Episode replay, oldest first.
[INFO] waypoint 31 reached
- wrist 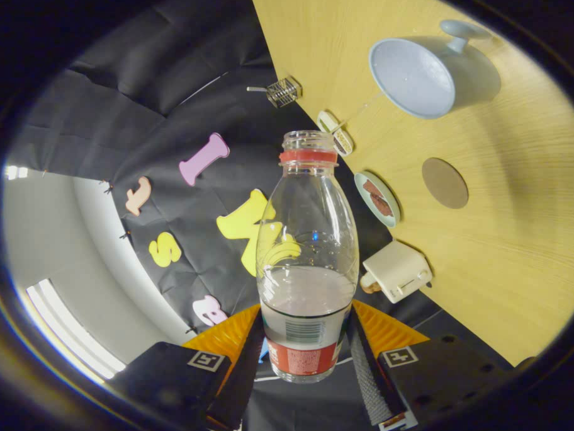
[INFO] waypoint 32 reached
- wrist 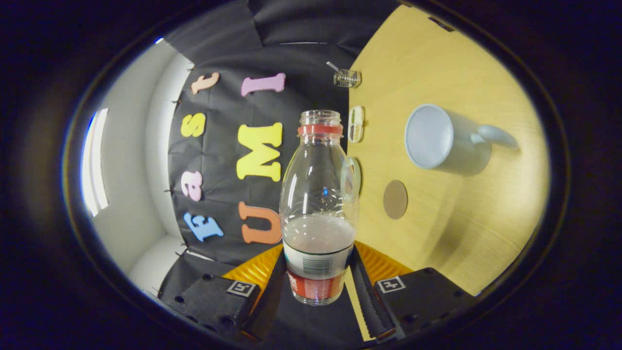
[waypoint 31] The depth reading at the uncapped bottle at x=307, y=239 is 3.9 inches.
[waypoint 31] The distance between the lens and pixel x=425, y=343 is 2.3 inches.
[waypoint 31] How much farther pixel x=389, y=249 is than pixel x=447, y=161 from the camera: 14.5 inches.
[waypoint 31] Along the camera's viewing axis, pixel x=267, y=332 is 4.5 inches out.
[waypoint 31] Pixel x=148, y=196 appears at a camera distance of 42.9 inches.
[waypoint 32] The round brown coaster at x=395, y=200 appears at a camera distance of 12.9 inches.
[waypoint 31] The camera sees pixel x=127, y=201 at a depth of 45.5 inches.
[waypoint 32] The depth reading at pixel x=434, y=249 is 6.9 inches.
